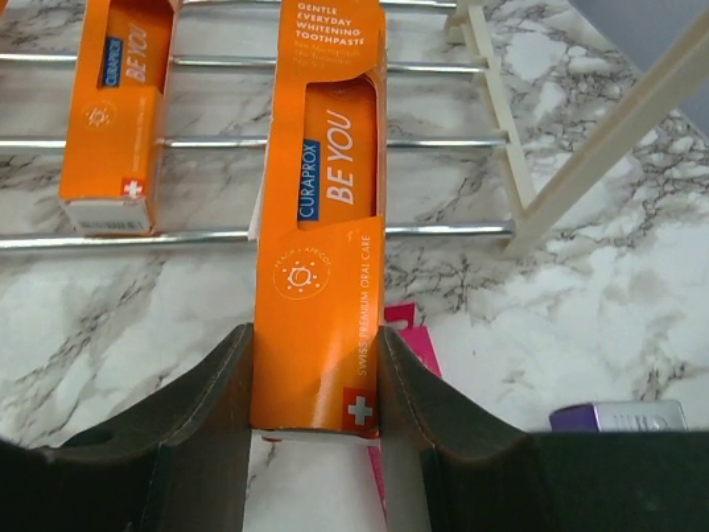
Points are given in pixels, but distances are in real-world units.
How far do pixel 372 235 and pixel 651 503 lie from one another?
0.401 feet

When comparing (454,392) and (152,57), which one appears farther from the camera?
(152,57)

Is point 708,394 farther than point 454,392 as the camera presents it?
Yes

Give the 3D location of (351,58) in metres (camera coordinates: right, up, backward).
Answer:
(-0.001, 0.073, -0.183)

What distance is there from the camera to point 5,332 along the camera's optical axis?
244 millimetres

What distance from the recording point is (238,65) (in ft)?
0.987

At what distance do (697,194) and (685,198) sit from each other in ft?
0.039

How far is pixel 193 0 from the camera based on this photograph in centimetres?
33.9

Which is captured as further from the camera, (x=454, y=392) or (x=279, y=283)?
(x=279, y=283)

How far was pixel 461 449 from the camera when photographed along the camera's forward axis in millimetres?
64

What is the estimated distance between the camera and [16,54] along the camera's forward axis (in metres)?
0.284

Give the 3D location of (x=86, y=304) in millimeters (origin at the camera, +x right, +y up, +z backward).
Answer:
(-135, -19, -256)

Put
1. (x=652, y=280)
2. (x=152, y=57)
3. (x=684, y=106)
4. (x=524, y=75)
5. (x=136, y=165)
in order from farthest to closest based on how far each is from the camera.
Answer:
(x=684, y=106) > (x=524, y=75) > (x=652, y=280) > (x=152, y=57) > (x=136, y=165)

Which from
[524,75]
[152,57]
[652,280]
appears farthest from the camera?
[524,75]

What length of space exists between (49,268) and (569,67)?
376 millimetres

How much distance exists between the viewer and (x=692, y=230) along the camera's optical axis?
0.347 m

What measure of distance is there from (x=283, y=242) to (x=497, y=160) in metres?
0.205

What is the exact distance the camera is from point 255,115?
1.058 ft

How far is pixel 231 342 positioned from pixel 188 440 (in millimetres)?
56

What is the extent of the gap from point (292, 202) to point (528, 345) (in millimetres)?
190

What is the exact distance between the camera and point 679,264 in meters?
0.334

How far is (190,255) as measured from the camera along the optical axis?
0.277 m

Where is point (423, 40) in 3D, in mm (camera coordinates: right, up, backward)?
(50, 163, -376)
